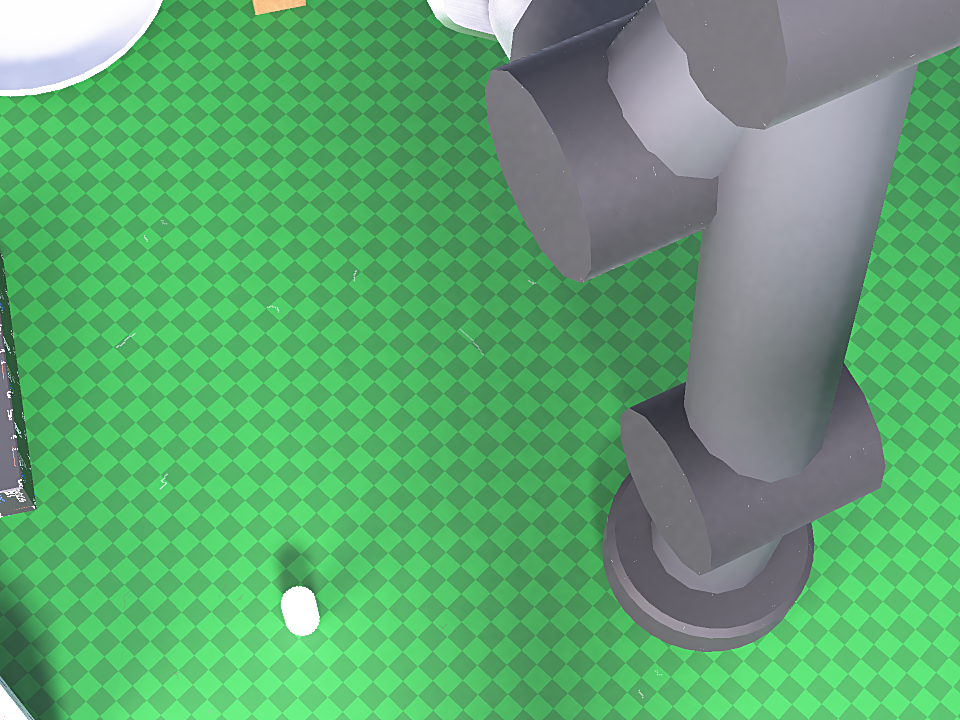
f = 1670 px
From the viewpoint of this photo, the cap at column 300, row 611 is eighty-seven centimetres away.
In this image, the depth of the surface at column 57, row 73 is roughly one hundred three centimetres.
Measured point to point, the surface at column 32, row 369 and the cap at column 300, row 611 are twenty-two centimetres apart.
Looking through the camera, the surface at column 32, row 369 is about ninety-five centimetres away.
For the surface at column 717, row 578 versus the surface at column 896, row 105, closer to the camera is the surface at column 896, row 105.
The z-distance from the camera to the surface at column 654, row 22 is fifty-five centimetres.
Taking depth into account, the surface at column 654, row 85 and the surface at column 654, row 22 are two centimetres apart.
